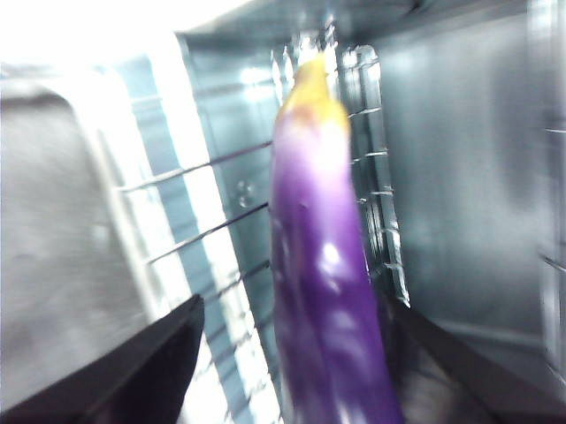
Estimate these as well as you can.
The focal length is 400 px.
Sideways move to line up with the eggplant at column 323, row 265, please. Give it in mm.
right by 9 mm
